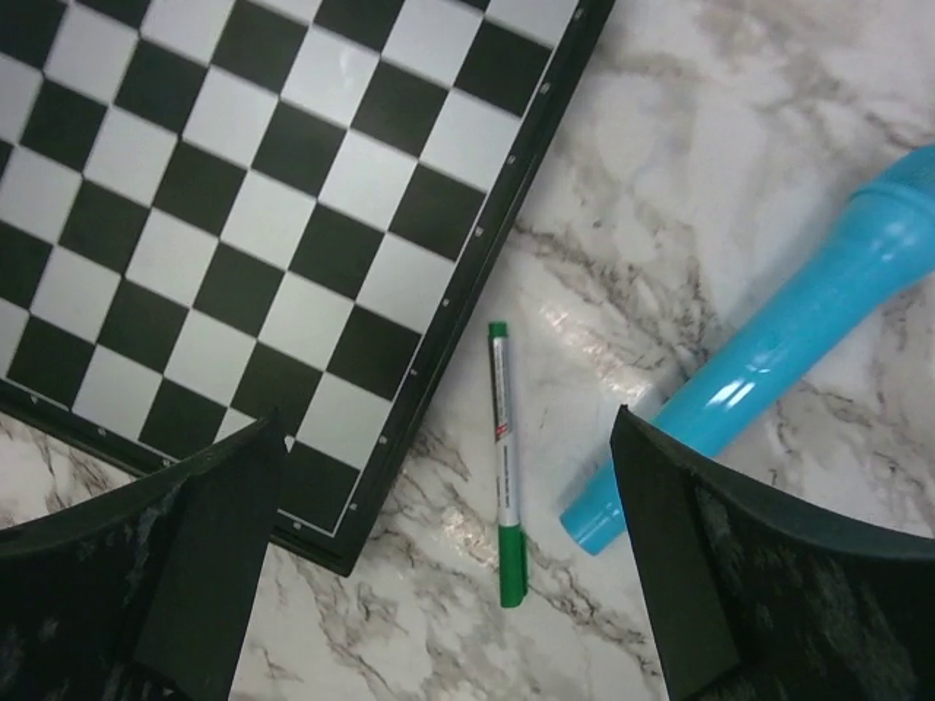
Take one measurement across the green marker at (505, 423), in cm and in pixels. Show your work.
Actual span: about 14.1 cm
Opposite edges: (501, 321), (514, 606)
Apparent span = sqrt((514 - 501)^2 + (606 - 321)^2) = 285 px
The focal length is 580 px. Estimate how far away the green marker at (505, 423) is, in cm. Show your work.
Distance = focal length * actual span / apparent span = 580 * 14.1 / 285 = 28.7 cm
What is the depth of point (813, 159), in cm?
27.3
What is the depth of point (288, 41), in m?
0.260
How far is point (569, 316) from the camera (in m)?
0.283
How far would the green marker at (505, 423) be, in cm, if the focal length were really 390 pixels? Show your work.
Distance = focal length * actual span / apparent span = 390 * 14.1 / 285 = 19.3 cm
